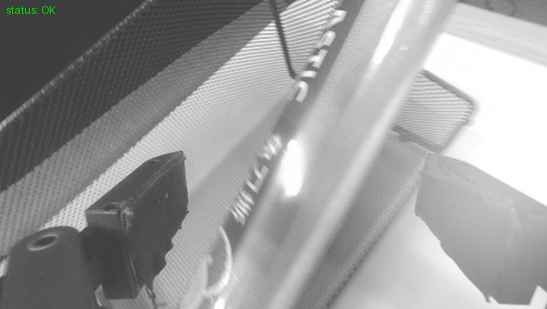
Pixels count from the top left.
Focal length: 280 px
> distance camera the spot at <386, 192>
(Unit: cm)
Approximately 23.3 cm
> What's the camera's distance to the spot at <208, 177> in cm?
Approximately 28.1 cm
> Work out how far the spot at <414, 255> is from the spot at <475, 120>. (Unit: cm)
Approximately 13.3 cm
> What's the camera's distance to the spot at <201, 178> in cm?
Approximately 28.2 cm
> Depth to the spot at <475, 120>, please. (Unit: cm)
Approximately 24.5 cm
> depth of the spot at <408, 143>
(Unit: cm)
Approximately 24.5 cm
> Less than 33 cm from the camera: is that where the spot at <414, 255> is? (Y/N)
Y
